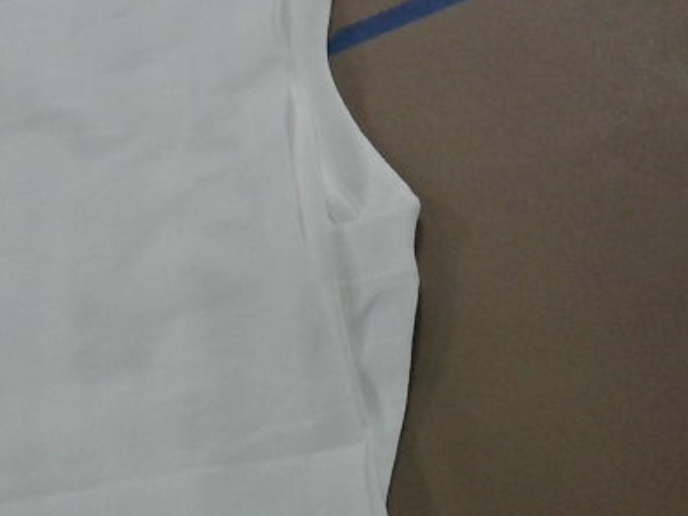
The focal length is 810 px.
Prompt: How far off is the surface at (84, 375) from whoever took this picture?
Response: 0.300m

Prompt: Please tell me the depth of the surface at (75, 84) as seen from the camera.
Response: 0.351m

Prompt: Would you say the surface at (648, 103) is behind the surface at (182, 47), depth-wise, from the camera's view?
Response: no

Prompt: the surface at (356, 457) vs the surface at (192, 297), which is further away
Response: the surface at (192, 297)

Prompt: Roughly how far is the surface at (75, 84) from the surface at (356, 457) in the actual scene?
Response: 0.206m

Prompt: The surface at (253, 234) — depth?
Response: 0.295m

